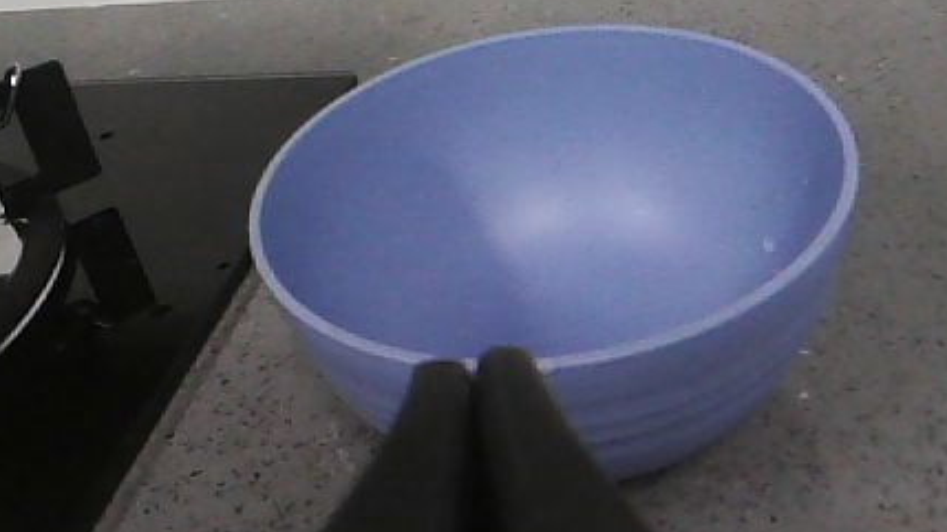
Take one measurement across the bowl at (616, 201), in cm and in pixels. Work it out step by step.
Physical size ≈ 14.3 cm
Edge pixels: (266, 172), (829, 292)
Size in pixels = √((829 - 266)² + (292 - 172)²) = 576 px
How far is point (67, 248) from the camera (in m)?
0.385
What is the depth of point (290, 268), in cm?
26.9
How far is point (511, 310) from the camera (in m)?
0.320
